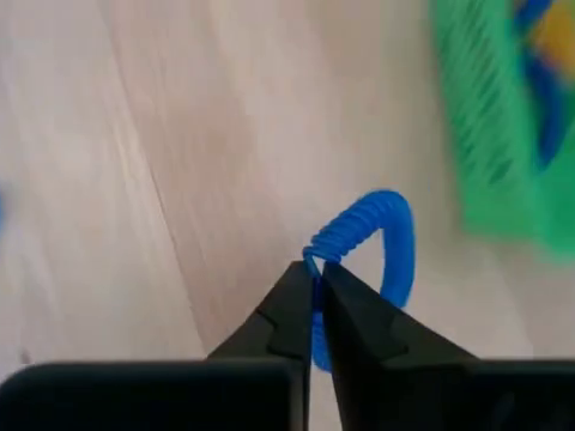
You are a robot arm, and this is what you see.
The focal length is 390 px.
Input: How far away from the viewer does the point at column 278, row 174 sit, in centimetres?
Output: 17.8 cm
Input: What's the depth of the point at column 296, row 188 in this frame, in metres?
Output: 0.178 m
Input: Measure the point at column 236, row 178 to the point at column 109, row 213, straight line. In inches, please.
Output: 2.2 in
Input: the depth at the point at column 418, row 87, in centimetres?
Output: 19.6 cm
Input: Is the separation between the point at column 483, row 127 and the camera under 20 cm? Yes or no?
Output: Yes
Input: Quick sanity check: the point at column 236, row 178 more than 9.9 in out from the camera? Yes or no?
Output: No
